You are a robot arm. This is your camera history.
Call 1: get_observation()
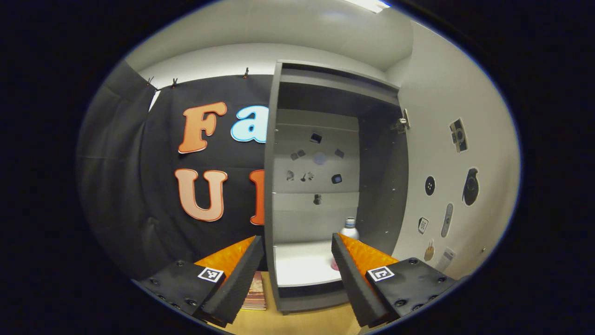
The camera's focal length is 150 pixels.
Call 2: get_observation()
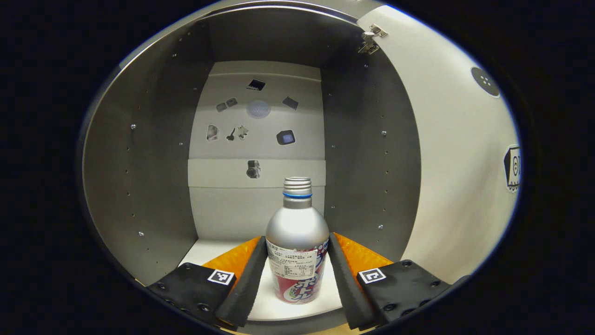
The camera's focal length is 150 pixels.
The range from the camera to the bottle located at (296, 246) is 4 inches.
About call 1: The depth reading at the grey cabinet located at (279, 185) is 22 inches.
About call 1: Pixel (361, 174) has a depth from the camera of 23 inches.
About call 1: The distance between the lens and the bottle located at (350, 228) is 15 inches.
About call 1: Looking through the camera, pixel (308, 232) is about 22 inches away.
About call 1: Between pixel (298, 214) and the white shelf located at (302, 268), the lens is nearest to the white shelf located at (302, 268).
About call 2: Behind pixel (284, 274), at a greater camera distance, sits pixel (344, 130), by 8 inches.
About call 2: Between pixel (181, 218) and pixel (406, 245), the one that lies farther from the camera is pixel (181, 218).
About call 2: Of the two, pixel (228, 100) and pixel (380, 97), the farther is pixel (228, 100).
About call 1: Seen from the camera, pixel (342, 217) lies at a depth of 23 inches.
